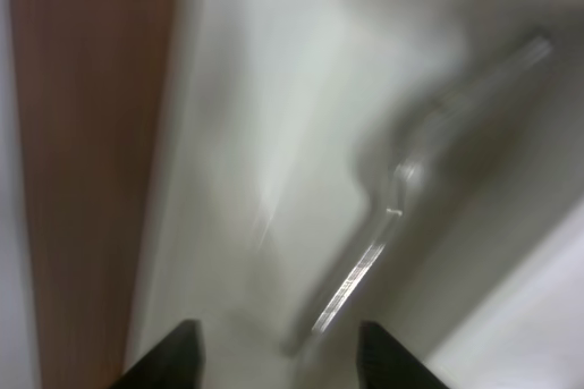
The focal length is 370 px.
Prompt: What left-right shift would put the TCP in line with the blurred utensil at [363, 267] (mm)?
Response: In the left-right direction, the blurred utensil at [363, 267] is displaced from the claw by 41 millimetres right.

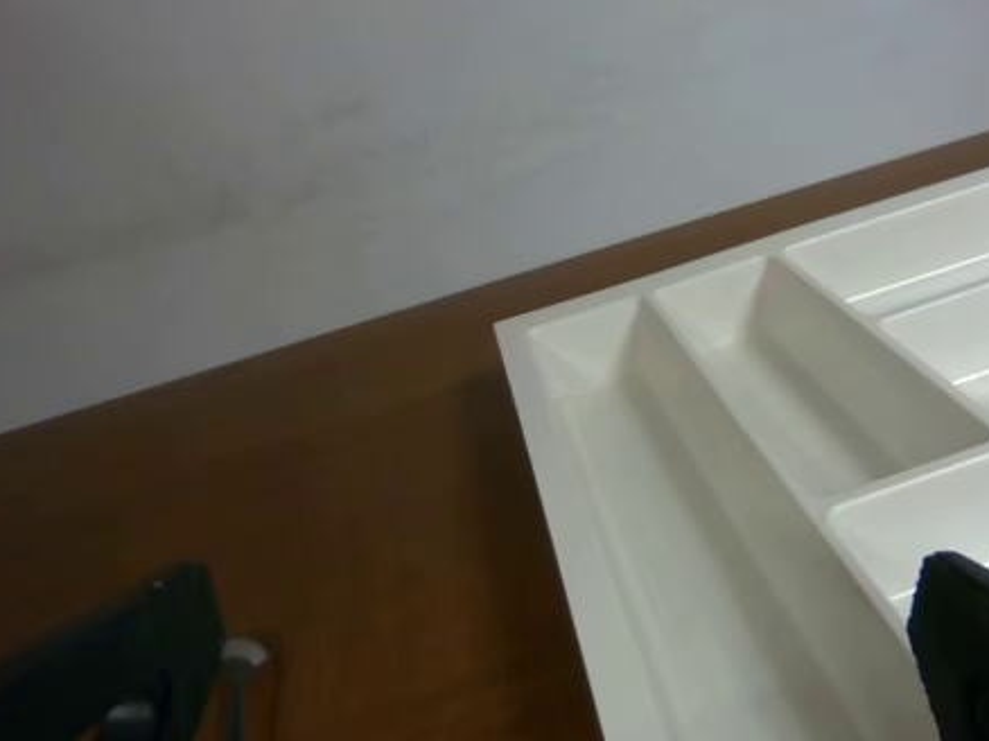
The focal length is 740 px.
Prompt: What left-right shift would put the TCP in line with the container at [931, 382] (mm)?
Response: In the left-right direction, the container at [931, 382] is displaced from the claw by 153 millimetres right.

